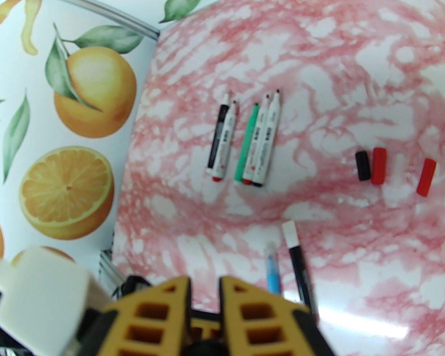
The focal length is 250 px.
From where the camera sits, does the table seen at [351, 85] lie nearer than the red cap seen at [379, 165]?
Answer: no
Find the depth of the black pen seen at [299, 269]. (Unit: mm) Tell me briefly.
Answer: Its depth is about 256 mm.
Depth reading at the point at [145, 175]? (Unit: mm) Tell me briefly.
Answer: Estimated at 531 mm.
